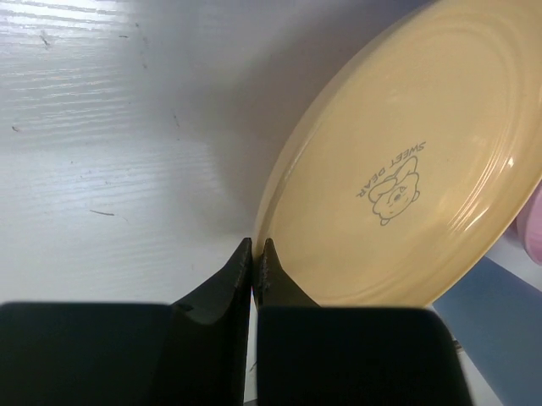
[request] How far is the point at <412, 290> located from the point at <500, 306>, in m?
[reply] 0.074 m.
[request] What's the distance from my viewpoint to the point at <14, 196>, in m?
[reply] 0.170 m.
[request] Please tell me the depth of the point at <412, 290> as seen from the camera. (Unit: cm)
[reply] 22.6 cm.
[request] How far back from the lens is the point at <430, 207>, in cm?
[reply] 20.4 cm.
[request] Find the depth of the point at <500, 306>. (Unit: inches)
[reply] 9.5 in.
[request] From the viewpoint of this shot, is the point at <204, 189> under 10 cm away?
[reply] Nope.
